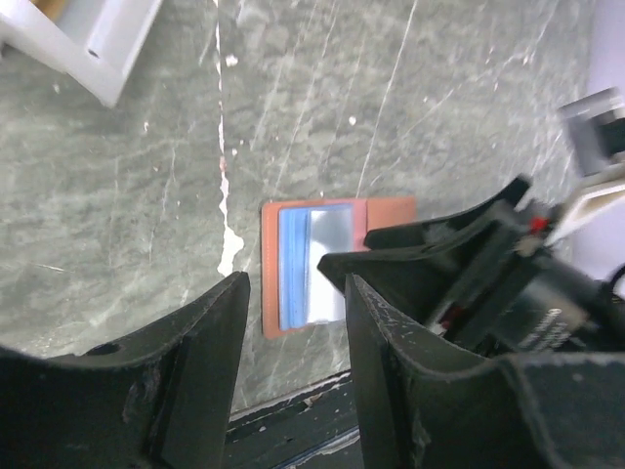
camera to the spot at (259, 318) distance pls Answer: 29.2 cm.
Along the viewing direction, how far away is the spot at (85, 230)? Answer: 21.8 cm.
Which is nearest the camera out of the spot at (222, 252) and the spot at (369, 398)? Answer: The spot at (369, 398).
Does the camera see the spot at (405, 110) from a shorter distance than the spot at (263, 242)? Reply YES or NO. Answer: NO.
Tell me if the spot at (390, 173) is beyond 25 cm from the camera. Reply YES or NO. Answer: YES.
